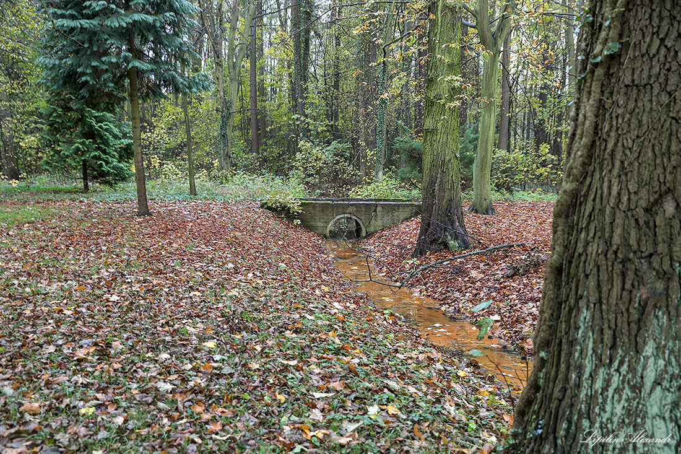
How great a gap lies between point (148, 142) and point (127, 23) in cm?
1789

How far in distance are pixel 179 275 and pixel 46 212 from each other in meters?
6.76

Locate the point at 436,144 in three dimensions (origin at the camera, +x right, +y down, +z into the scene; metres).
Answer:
(2.22, -1.92, 8.70)

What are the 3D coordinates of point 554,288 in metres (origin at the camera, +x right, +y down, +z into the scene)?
(1.23, 0.36, 2.16)

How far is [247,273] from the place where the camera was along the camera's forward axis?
7191 millimetres

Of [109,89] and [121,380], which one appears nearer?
[121,380]

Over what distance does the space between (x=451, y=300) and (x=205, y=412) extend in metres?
5.08

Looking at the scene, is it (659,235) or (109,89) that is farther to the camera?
(109,89)

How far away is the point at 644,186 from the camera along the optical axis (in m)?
1.82

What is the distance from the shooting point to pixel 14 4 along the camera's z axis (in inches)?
525

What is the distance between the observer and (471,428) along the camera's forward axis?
3.09m

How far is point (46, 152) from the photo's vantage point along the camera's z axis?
1661 centimetres

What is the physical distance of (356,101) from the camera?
73.6ft

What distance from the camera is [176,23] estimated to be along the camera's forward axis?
9.46m

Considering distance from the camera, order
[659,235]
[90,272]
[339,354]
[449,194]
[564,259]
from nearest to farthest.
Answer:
[659,235] → [564,259] → [339,354] → [90,272] → [449,194]

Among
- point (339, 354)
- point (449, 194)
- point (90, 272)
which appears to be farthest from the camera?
point (449, 194)

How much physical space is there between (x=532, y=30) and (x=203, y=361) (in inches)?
404

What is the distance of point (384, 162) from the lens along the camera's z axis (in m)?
18.6

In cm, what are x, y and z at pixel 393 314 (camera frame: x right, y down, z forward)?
(91, 151, 648)

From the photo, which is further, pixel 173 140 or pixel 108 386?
pixel 173 140

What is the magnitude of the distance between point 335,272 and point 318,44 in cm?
2121

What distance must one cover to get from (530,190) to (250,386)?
18.4 meters

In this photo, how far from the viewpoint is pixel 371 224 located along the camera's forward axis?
1477cm
